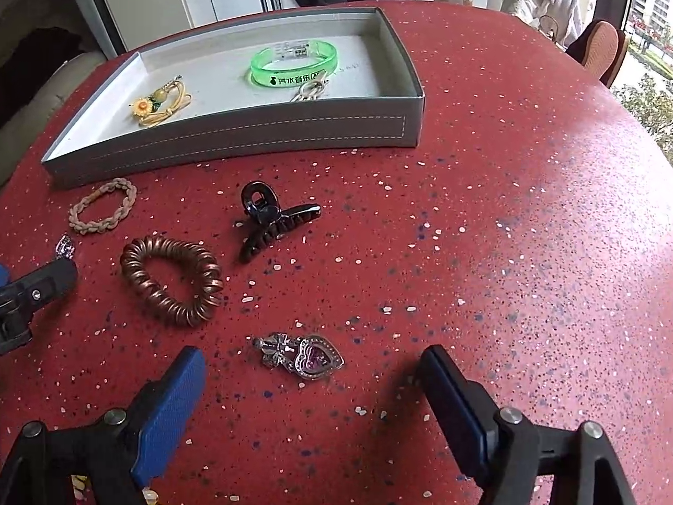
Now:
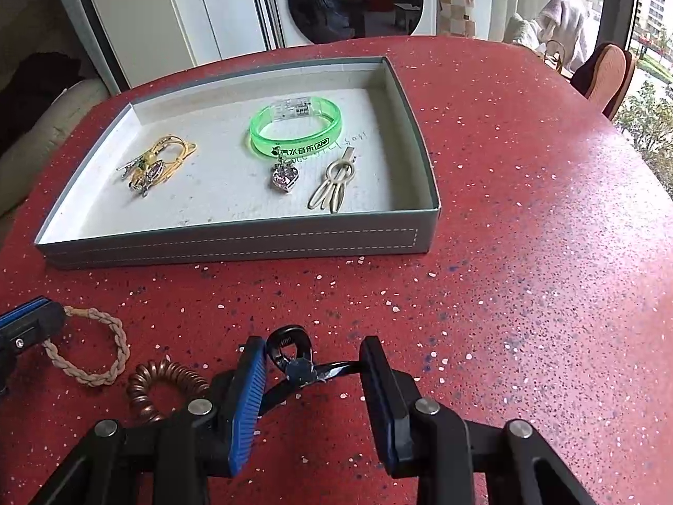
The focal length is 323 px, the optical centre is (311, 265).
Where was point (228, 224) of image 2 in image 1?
[232, 111]
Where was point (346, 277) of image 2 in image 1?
[340, 163]
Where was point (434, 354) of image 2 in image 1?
[427, 224]
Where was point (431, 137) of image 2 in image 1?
[419, 70]
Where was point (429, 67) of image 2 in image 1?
[420, 23]
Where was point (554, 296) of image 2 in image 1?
[541, 192]
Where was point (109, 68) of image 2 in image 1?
[109, 38]
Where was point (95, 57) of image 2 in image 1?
[96, 28]
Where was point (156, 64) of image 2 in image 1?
[156, 35]
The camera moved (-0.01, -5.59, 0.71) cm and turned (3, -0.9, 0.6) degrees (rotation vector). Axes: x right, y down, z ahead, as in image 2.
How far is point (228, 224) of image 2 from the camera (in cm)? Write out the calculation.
In image 1: (232, 111)
Lens distortion: too large to triangulate
Estimated depth ≈ 16.0 cm
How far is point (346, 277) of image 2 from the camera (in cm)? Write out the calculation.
In image 1: (340, 163)
Lens distortion: small
With the camera's turn undone = (340, 163) rotated by (-3, 0.9, -0.6) degrees = (344, 181)
Shift in y = 181 − 277 = -96 px
Pixels from centre = 181 − 265 = -84 px
Depth = (focal length × move down − pixels from centre × move ahead) ÷ shift = (323 × (-5.59) − (-84) × 0.71) ÷ (-96) = (-1805.57 − (-59.64)) ÷ (-96) = -1745.93 ÷ (-96) = 18.2 cm
